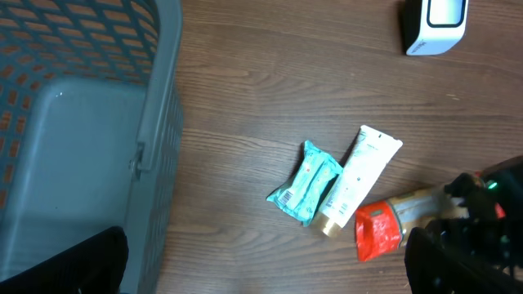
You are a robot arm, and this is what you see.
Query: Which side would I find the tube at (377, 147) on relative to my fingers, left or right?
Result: Right.
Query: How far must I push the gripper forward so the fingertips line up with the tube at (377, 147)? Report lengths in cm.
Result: 34.5 cm.
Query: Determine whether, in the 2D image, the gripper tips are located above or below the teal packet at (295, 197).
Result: Below.
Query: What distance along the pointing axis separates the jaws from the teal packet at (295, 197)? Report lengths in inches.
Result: 11.5 in.
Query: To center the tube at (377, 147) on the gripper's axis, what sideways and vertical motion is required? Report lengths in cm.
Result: 19.9 cm to the right / 13.0 cm down.
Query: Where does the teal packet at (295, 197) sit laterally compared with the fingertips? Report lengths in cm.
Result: 5.4 cm to the right.
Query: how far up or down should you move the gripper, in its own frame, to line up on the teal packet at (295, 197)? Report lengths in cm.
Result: 19.7 cm down.
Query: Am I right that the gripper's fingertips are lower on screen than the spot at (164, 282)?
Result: No.
